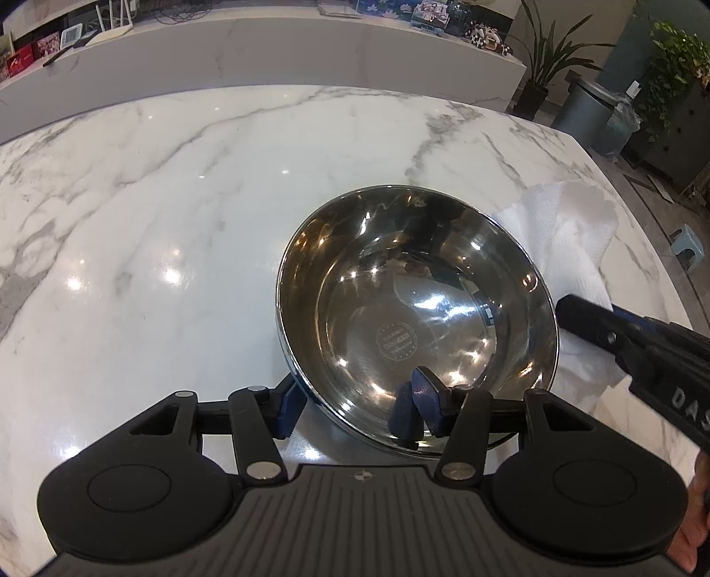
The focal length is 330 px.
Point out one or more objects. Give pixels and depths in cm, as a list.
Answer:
- marble table (155, 222): 20.5 cm
- steel bowl (417, 320): 17.2 cm

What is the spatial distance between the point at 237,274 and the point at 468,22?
1.55 metres

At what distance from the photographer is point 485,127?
37.6 centimetres

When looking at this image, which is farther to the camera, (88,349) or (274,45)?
(274,45)

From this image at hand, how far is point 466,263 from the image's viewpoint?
0.18m

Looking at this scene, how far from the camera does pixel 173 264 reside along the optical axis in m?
0.19

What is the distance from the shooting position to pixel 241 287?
0.635 ft

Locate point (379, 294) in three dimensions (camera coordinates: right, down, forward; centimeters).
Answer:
(0.9, -0.1, 17.2)

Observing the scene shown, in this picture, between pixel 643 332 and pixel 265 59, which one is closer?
pixel 643 332

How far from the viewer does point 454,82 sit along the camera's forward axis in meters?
1.18

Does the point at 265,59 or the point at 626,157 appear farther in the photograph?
the point at 626,157

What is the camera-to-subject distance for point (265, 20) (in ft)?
2.72

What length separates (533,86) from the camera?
123.2 cm

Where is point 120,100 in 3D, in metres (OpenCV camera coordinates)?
(-0.978, -0.791, 0.891)

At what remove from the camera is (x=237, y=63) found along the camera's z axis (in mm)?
952

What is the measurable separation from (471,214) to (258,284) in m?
0.13

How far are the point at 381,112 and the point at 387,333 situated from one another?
0.937 ft

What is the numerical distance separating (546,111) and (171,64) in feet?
6.35
